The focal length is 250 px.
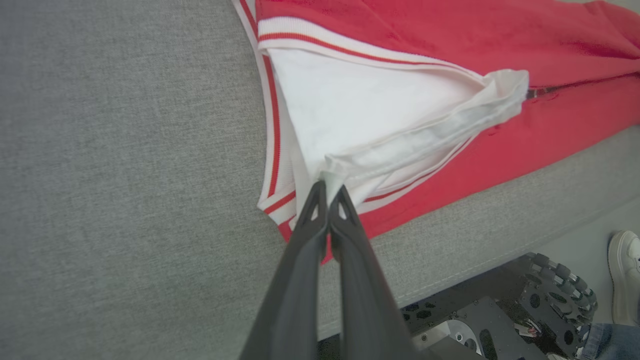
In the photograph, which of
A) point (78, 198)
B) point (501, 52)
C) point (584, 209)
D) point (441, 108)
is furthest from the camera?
point (584, 209)

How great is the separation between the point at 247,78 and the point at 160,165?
6.7cm

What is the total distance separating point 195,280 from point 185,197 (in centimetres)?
4.4

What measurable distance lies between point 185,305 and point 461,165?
0.626 ft

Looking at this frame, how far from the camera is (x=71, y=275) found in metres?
0.11

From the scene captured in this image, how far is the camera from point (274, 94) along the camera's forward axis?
0.14 metres

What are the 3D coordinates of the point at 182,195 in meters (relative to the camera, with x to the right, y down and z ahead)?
(-0.071, 0.012, 0.127)

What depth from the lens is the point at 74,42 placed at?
12.1cm

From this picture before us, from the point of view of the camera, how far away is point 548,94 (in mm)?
189

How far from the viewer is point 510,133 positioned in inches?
7.06

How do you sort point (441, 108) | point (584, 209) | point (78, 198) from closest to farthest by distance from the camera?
point (78, 198), point (441, 108), point (584, 209)

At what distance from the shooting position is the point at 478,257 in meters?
0.17

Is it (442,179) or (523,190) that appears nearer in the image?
(442,179)

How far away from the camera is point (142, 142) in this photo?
4.87 inches

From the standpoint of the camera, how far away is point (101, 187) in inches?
4.62

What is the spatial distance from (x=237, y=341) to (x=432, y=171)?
0.510 ft

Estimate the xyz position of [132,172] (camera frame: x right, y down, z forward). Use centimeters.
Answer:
(-9.5, 0.0, 12.1)

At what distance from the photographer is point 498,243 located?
180 mm

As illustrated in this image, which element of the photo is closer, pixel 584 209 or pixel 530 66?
pixel 530 66

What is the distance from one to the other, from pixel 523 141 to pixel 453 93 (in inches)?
2.90

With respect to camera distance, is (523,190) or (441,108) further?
(523,190)

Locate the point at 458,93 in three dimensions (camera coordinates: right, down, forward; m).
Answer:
(0.097, -0.055, 0.167)

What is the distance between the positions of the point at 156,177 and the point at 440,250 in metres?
0.18
